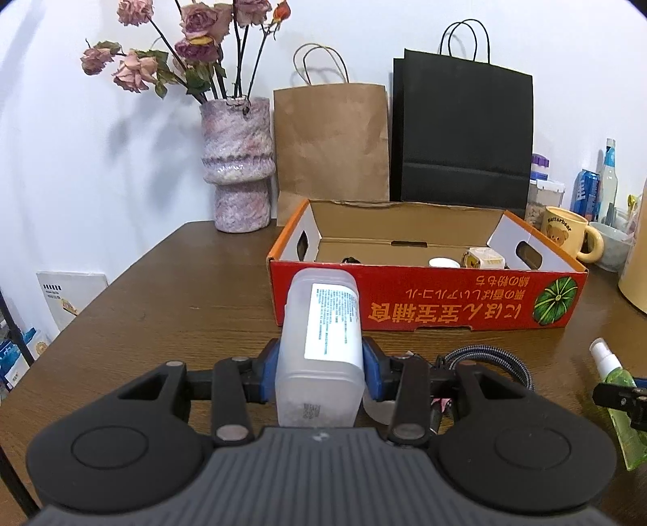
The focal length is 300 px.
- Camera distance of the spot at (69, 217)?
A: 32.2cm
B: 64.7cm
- B: 64.7cm
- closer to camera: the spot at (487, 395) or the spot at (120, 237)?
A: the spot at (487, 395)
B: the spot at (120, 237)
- A: the spot at (487, 395)
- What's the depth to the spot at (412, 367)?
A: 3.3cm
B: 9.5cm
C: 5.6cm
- B: 9.5cm
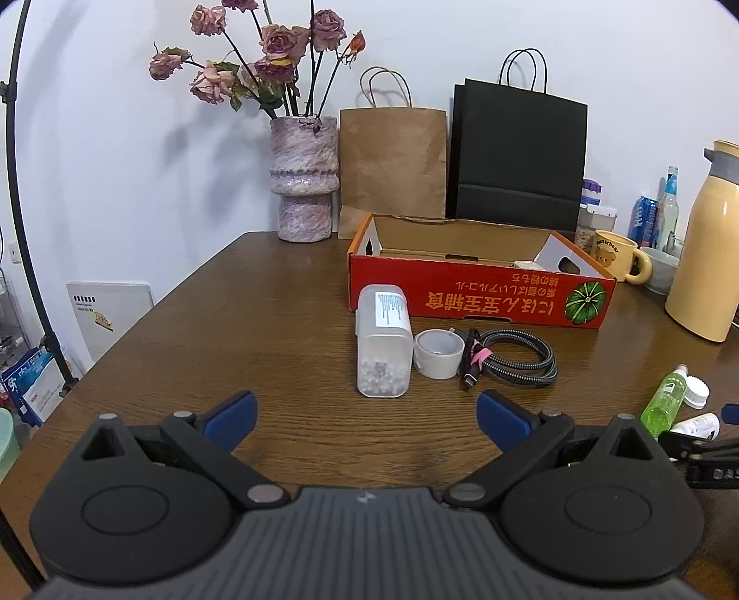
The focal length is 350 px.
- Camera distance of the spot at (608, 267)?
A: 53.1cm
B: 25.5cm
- A: 53.1cm
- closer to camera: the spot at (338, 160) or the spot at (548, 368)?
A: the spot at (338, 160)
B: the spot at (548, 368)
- B: the spot at (548, 368)
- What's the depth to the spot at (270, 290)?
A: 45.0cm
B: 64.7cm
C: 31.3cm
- A: 45.0cm
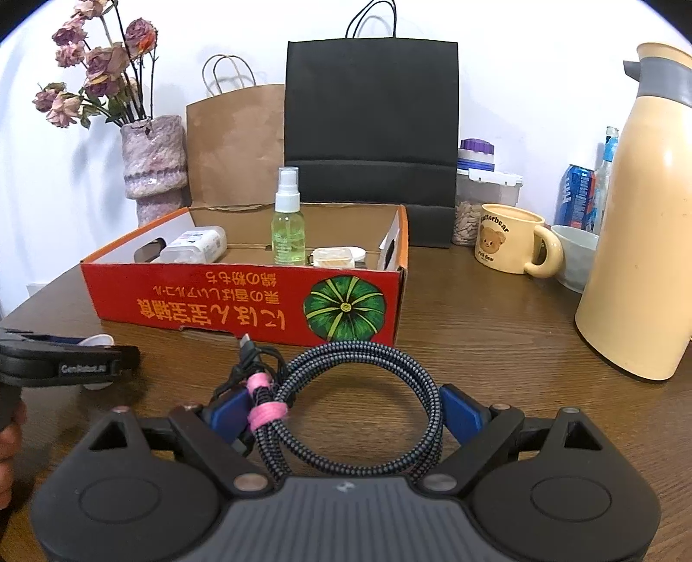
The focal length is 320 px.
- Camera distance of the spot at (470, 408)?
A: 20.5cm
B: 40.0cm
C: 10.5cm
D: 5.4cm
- C: 10.5cm
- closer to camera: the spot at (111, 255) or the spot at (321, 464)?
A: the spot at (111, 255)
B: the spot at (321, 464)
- B: the spot at (321, 464)
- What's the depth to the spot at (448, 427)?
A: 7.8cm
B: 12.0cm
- B: 12.0cm
